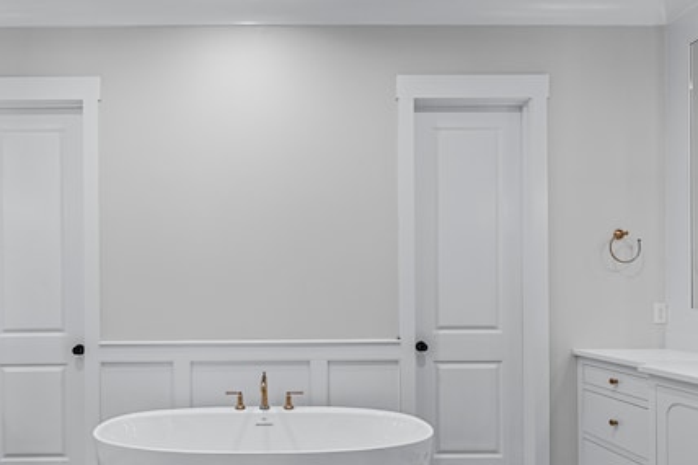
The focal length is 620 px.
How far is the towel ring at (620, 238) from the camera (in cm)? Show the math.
Opposite edges: (623, 229), (623, 265)
Actual size ~ 20.1 cm
Size in pixels = 265 - 229 = 36 px
Distance = focal length * actual size / size in pixels = 620 * 20.1 / 36 = 346.2 cm
